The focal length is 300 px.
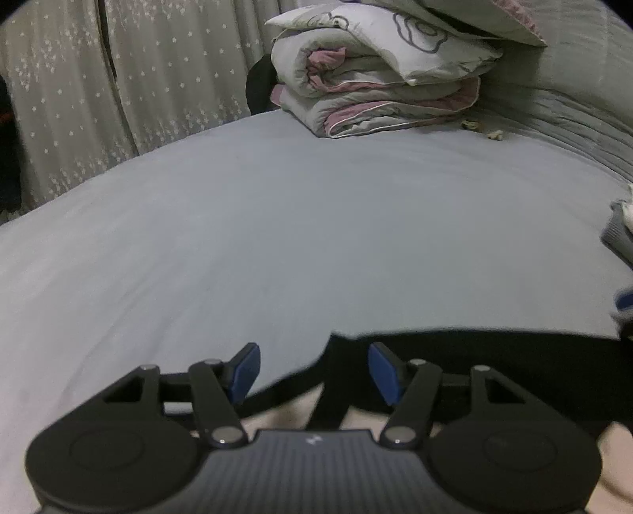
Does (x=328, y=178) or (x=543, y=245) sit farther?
(x=328, y=178)

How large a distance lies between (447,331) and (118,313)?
12.14 inches

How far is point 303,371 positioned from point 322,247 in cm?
14.3

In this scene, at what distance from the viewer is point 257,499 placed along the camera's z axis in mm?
41

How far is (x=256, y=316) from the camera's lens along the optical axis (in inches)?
9.34

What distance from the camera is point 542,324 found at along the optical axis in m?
0.183

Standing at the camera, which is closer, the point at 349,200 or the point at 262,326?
the point at 262,326

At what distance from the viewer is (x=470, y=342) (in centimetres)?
17.8

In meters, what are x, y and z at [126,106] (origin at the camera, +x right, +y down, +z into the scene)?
(-1.248, -1.139, 1.427)

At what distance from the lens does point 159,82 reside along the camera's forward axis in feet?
4.721

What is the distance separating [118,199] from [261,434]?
0.701 meters

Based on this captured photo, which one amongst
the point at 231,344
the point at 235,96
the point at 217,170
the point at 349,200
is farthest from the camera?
the point at 235,96

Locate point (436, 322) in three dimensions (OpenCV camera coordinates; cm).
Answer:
(9.1, 3.3, 20.6)

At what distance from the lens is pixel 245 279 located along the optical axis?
27.4 cm

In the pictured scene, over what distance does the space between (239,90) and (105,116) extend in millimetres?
956

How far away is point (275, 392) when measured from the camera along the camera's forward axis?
18.1 centimetres

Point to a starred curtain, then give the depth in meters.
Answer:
(99, 99), 1.301 meters

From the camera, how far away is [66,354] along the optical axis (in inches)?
8.80
